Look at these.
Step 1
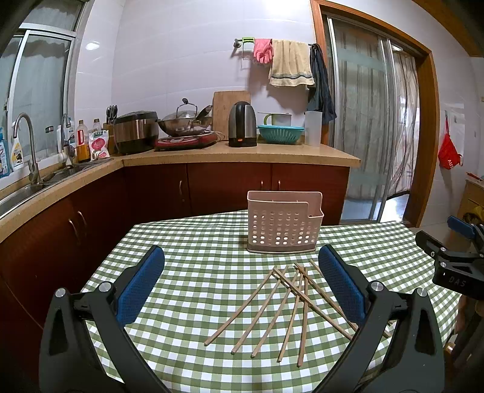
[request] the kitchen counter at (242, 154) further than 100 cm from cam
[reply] No
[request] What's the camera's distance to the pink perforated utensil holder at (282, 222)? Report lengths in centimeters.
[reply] Depth: 41.8 cm.
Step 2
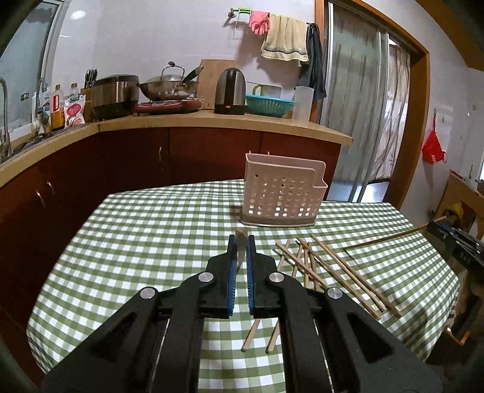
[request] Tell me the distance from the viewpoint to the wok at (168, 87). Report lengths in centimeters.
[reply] 72.3 cm or so.
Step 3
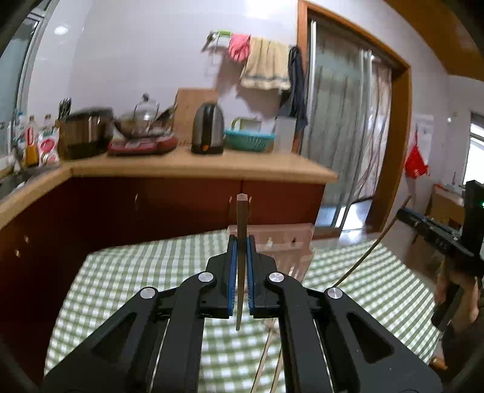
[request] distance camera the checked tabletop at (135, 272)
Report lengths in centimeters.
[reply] Roughly 37.8 cm from the viewpoint.
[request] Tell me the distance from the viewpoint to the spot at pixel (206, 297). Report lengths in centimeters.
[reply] 6.5 cm from the camera.
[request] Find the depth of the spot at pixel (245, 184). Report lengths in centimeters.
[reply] Looks like 68.2 cm.
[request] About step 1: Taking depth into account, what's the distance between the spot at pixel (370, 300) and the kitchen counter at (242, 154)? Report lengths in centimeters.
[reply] I'd say 71.5 cm.
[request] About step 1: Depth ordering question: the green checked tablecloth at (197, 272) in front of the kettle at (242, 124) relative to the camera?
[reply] Yes
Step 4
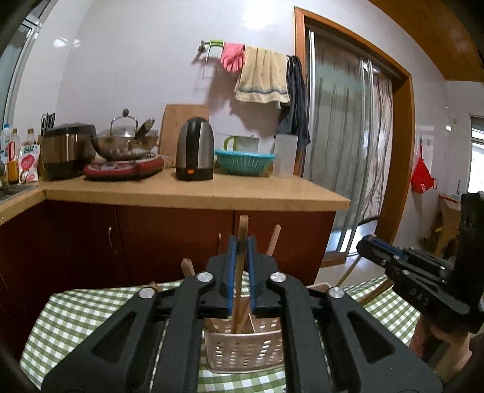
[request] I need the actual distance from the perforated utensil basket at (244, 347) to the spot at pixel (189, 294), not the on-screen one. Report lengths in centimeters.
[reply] Straight line: 17.9 cm.
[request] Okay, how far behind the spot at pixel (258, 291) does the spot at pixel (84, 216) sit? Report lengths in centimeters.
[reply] 38.0 cm more distance.
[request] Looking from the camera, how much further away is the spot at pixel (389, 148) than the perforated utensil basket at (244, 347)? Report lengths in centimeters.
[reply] Looks like 140.1 cm.
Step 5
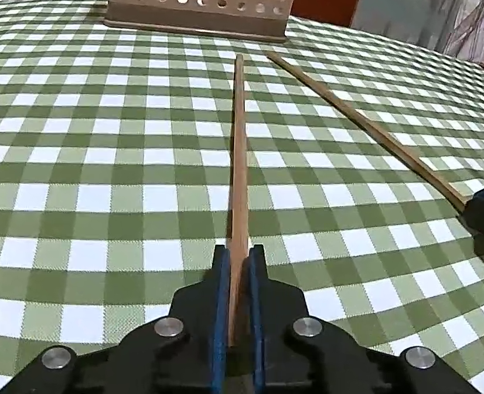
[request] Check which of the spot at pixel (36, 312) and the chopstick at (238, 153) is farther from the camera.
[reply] The chopstick at (238, 153) is farther.
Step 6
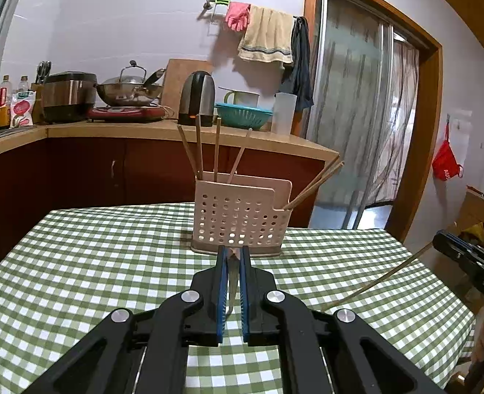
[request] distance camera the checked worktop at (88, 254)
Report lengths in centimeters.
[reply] The checked worktop at (88, 254) sits about 33.8 cm away.
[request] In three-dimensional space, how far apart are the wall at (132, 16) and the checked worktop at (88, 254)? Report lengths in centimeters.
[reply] I'd say 136.3 cm.
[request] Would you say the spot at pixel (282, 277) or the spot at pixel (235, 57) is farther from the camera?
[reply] The spot at pixel (235, 57) is deeper.
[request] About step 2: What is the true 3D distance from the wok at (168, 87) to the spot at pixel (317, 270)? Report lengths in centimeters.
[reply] Just about 91.0 cm.
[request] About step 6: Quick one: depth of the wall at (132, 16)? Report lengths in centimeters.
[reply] Its depth is about 90.0 cm.
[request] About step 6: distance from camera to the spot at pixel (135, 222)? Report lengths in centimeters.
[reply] The camera is 47.8 cm from the spot at pixel (135, 222).
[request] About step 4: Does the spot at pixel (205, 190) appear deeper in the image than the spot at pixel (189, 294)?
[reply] Yes
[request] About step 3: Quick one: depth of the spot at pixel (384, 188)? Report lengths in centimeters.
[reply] About 175.3 cm.
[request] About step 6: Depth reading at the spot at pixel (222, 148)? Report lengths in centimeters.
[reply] Approximately 73.2 cm.
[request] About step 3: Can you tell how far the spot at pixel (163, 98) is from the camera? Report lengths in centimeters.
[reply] 97.7 cm or so.
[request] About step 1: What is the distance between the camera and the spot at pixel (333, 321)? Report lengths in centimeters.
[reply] Approximately 25.0 cm.
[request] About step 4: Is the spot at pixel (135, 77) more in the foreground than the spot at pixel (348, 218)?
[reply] Yes
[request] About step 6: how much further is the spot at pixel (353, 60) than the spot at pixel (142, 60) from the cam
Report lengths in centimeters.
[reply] Roughly 39.4 cm.
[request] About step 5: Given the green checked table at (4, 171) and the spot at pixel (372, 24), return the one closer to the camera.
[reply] The green checked table at (4, 171) sits closer.
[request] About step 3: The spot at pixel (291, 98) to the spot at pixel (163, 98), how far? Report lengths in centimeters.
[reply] Somewhere around 79.8 cm.
